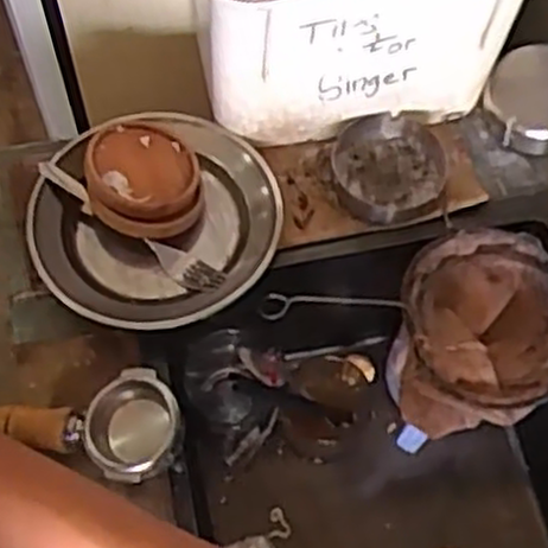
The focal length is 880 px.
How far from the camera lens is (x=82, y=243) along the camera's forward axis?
769 mm

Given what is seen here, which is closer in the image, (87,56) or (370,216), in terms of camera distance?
(370,216)

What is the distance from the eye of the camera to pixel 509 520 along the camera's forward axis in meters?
1.190

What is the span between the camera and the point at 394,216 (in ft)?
2.554

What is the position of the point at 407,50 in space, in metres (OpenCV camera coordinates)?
(0.108, -0.183, 0.723)

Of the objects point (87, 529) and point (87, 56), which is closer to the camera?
point (87, 529)

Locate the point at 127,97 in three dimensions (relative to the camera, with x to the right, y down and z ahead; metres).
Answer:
(-0.165, -0.198, 0.974)

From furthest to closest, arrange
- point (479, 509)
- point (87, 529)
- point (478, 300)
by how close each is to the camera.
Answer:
point (479, 509) → point (478, 300) → point (87, 529)

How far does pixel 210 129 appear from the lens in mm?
785

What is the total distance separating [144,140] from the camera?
2.537 ft

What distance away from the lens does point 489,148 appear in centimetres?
83.4

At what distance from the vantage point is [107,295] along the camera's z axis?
2.391ft

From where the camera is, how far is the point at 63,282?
73.3cm

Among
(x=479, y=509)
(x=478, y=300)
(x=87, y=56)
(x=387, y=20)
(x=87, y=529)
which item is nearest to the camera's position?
(x=87, y=529)

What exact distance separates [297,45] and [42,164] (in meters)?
0.251

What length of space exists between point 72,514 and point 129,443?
0.130 meters

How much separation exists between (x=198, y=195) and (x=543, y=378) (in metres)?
0.319

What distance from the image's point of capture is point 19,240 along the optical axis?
760 mm

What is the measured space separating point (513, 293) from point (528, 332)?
0.117ft

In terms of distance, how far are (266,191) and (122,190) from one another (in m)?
0.122

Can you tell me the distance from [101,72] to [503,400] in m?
0.546

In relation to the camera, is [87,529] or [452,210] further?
[452,210]

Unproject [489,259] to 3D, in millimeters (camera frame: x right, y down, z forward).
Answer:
(184, -13, 776)
